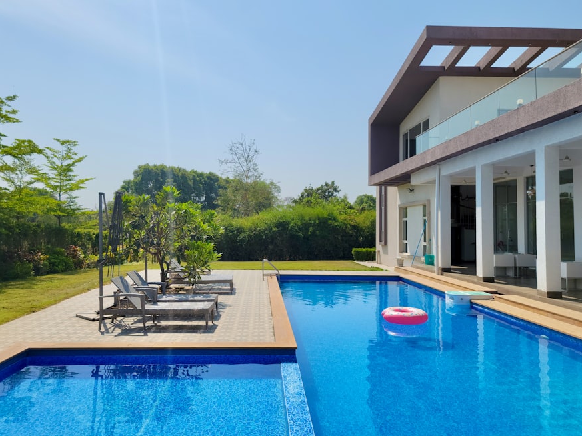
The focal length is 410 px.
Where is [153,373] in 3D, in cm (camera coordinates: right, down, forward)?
(-177, 200, 523)

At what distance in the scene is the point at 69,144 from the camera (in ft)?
70.6

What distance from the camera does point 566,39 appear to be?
12326mm

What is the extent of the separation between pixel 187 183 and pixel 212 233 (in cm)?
4809

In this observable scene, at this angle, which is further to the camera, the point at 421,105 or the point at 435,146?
the point at 421,105

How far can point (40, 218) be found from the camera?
73.4 feet

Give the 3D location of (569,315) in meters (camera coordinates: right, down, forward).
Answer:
(4.96, 1.74, 7.46)

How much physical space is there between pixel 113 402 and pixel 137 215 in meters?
5.26

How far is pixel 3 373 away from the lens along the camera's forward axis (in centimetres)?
494

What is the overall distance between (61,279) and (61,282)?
31.1 inches

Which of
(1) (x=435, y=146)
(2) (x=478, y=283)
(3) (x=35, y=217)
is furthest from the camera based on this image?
(3) (x=35, y=217)

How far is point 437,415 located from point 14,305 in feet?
28.2

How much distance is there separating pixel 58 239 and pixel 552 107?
17382mm

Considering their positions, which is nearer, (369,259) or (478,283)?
(478,283)

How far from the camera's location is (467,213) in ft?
65.4

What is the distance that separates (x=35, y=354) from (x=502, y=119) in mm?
10323

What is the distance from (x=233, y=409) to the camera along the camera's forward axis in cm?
433

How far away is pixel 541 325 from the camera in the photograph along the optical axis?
24.2 ft

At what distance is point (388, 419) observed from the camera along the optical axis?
437 centimetres

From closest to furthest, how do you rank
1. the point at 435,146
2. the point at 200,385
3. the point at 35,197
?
the point at 200,385
the point at 435,146
the point at 35,197

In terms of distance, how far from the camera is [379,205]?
846 inches

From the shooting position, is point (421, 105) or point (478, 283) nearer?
point (478, 283)

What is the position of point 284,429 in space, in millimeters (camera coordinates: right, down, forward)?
(-66, 2011, 3913)
